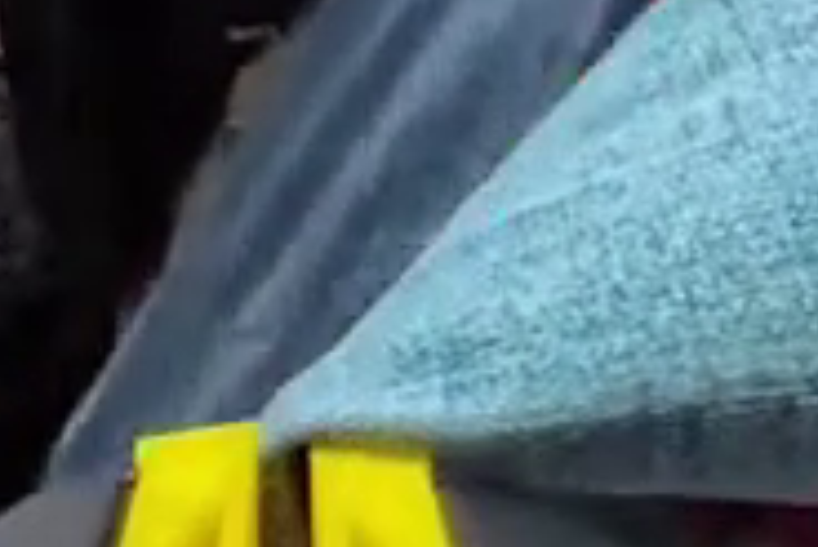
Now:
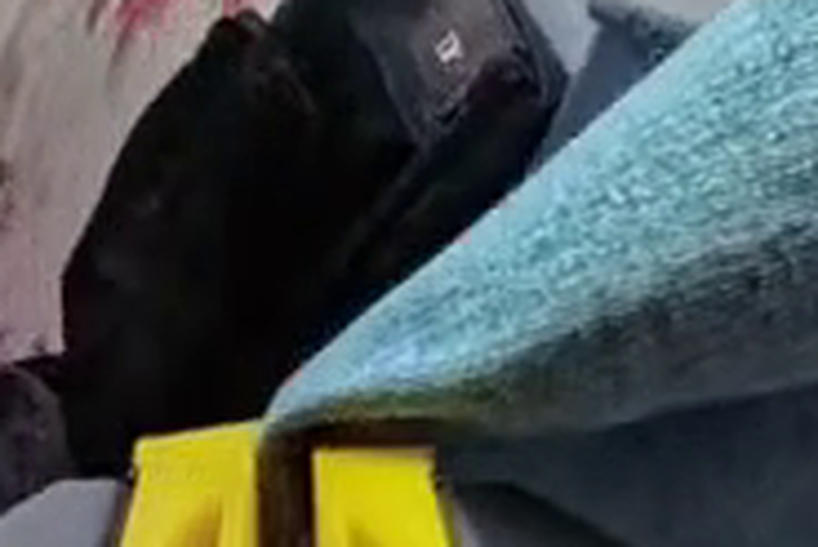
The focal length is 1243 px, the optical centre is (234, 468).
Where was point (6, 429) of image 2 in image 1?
out of view
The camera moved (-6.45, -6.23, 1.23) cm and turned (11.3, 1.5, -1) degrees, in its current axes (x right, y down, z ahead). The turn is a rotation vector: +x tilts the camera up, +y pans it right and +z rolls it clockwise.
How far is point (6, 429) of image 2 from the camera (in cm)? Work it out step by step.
Same point in image 1: out of view, so can't triangulate
Depth ≈ 104.6 cm
